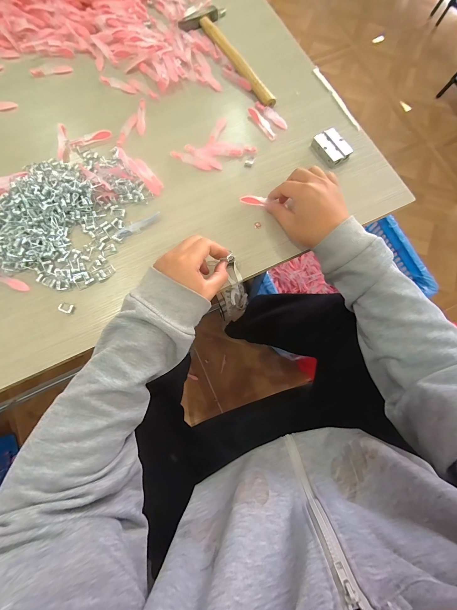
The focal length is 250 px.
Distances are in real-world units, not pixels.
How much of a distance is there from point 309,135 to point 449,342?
413 millimetres

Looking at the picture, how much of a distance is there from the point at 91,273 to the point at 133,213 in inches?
4.89

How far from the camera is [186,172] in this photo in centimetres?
44.1

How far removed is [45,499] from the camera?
23.7 centimetres

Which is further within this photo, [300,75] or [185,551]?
[300,75]

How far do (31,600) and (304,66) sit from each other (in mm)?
837

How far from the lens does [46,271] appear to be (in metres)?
0.40

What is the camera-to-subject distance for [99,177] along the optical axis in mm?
421

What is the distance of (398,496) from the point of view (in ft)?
0.86

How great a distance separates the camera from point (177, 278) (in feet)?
0.98

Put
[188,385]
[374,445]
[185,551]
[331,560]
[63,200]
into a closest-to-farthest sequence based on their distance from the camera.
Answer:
[331,560] → [185,551] → [374,445] → [63,200] → [188,385]

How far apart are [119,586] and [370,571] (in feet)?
0.69

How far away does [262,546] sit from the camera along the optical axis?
0.26 meters

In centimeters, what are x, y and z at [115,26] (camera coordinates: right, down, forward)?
(-23.7, -58.4, 52.2)

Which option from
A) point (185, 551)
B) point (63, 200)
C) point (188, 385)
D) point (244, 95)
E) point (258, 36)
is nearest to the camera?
point (185, 551)

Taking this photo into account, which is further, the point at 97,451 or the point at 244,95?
the point at 244,95

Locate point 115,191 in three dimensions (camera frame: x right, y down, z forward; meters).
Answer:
(-0.194, -0.195, 0.428)

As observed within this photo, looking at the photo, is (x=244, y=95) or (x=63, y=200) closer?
(x=63, y=200)

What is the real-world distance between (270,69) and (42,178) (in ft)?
1.62

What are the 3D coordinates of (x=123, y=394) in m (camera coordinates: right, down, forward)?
(-0.122, 0.103, 0.288)

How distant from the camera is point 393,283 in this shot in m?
0.34

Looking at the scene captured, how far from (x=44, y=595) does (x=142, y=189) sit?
0.49m

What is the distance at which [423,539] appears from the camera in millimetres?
212
